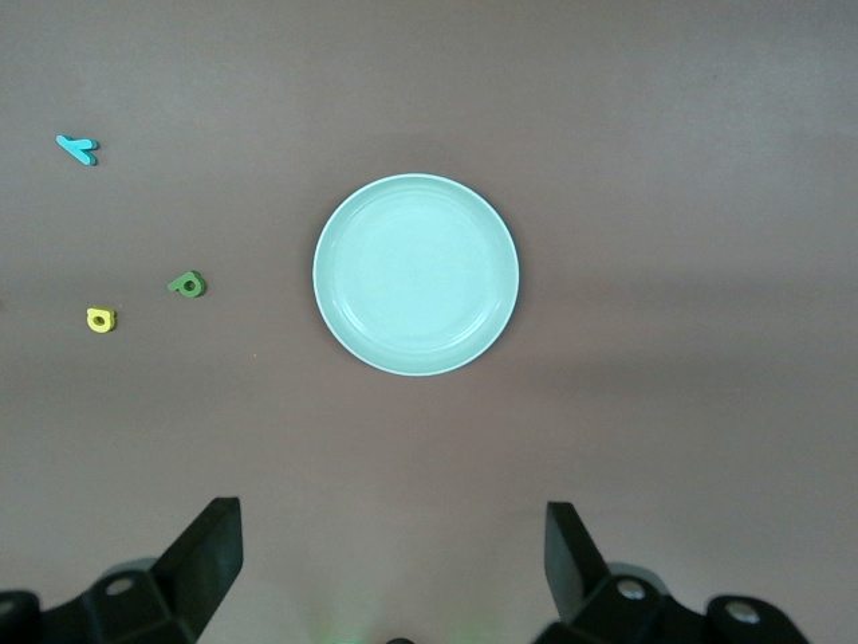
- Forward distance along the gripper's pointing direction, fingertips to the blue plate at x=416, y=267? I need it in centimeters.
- That'd be 36.4cm.
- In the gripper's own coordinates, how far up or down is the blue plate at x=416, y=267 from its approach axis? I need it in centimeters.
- Move 7.4cm up.
